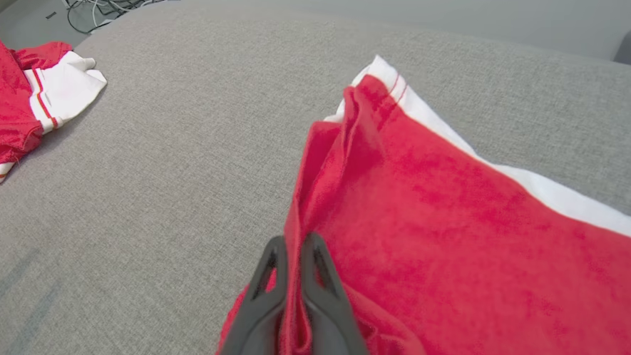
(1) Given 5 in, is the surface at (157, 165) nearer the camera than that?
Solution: no
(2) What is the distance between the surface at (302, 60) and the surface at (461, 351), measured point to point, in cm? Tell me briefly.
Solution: As the crow flies, the surface at (302, 60) to the surface at (461, 351) is 25 cm.
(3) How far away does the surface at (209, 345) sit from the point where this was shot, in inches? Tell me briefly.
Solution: The camera is separated from the surface at (209, 345) by 6 in.
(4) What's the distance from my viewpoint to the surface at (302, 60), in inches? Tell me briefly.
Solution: In camera coordinates, the surface at (302, 60) has a depth of 12 in.
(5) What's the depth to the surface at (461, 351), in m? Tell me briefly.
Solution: From where the picture was taken, the surface at (461, 351) is about 0.13 m away.
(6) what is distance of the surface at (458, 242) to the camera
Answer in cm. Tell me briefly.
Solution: The camera is separated from the surface at (458, 242) by 15 cm.
